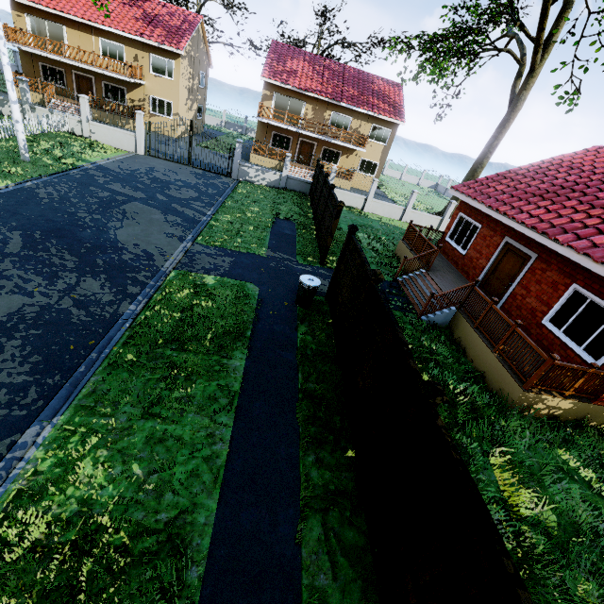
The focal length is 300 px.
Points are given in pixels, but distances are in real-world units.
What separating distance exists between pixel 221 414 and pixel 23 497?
9.10 ft

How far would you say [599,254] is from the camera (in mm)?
7582

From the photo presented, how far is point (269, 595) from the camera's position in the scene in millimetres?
3734

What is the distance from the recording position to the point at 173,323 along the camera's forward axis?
7.46 metres

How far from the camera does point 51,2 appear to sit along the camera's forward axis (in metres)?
23.5

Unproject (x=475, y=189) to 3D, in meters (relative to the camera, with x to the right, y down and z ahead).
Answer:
(7.62, -4.96, 13.29)

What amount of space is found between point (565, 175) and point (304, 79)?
23728 mm

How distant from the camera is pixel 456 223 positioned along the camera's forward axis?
575 inches

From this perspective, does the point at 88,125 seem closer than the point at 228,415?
No

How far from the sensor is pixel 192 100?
101ft

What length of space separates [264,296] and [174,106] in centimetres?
2743

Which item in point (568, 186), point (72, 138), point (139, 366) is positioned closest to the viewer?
point (139, 366)

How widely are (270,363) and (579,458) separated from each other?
293 inches

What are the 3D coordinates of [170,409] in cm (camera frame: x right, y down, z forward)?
(-237, 193, 544)

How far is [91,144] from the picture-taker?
1917cm

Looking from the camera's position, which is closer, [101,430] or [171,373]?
[101,430]

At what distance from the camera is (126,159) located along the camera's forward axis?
18562 millimetres

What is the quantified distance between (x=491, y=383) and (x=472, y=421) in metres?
1.89

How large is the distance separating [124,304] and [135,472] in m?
4.48

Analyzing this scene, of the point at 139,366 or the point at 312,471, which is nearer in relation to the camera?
the point at 312,471

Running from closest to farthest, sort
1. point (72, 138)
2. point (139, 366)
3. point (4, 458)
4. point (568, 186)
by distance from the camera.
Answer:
point (4, 458)
point (139, 366)
point (568, 186)
point (72, 138)

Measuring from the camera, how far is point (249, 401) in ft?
19.8

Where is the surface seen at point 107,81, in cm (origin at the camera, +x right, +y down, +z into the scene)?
(-1707, -1930, 2645)
